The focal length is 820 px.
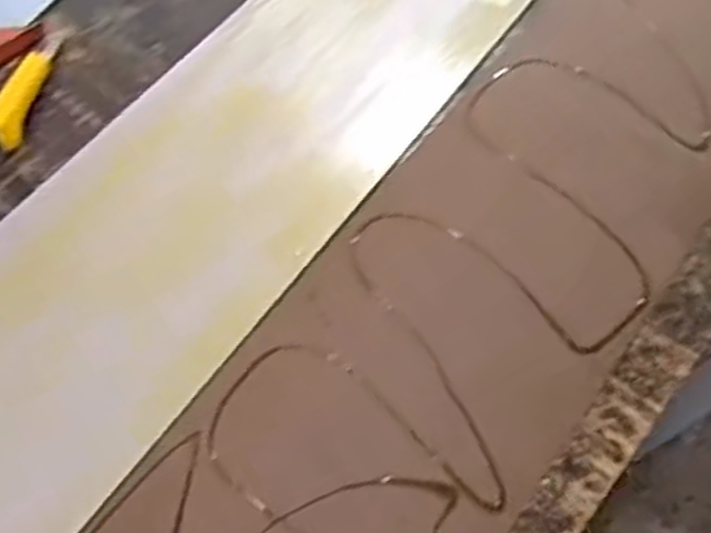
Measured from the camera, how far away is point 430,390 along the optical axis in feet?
2.030

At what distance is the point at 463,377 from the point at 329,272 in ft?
0.448

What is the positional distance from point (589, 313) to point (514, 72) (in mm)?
262

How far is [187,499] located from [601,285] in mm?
364

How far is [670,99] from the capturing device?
77.3 centimetres

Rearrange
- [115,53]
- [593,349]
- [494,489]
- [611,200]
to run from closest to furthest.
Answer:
[494,489]
[593,349]
[611,200]
[115,53]

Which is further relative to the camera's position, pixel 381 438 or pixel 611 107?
pixel 611 107

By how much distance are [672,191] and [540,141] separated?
0.121m

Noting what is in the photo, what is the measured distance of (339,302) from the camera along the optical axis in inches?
25.83

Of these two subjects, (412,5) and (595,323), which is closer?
(595,323)

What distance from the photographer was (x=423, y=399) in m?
0.615

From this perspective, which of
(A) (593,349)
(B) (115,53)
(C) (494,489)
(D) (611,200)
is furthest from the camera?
(B) (115,53)

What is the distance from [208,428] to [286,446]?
0.198 feet

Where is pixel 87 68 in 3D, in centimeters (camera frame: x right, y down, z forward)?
(-27.8, -20.6, 84.4)

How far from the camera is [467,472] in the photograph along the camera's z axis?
1.928 ft

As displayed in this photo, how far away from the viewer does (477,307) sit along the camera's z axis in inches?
25.86

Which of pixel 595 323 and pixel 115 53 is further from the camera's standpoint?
pixel 115 53

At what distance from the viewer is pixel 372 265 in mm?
672

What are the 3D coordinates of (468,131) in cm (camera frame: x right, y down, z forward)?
(10.2, -12.2, 75.5)

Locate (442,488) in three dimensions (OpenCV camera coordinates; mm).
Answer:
(61, 155, 578)

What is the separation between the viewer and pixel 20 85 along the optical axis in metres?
0.796

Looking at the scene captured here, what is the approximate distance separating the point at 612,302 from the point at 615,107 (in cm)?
20.4

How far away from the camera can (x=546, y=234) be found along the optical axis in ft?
2.281
